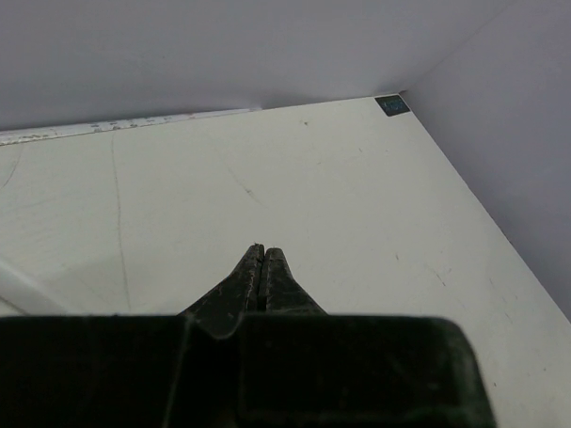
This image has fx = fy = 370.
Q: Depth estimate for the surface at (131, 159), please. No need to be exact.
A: Depth: 22 cm.
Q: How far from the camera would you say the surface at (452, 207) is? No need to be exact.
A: That's 51 cm.
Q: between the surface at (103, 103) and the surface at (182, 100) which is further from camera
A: The surface at (182, 100) lies farther out.
